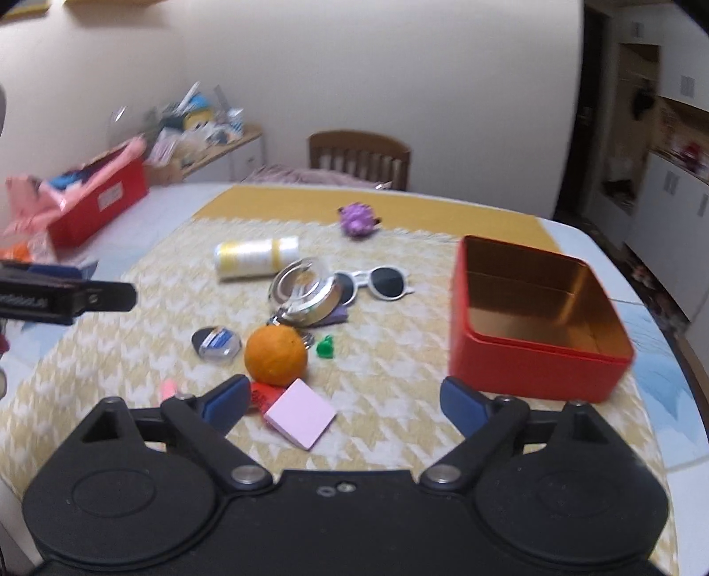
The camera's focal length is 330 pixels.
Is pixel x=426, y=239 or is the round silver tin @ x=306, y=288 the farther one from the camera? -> pixel x=426, y=239
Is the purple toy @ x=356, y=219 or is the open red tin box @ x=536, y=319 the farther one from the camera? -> the purple toy
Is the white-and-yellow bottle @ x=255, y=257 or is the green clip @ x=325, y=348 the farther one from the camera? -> the white-and-yellow bottle
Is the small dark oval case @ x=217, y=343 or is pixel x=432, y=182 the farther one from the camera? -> pixel x=432, y=182
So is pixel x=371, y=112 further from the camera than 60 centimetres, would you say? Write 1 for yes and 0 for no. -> 1
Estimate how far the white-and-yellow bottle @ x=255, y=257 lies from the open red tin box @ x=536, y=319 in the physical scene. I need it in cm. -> about 34.7 centimetres
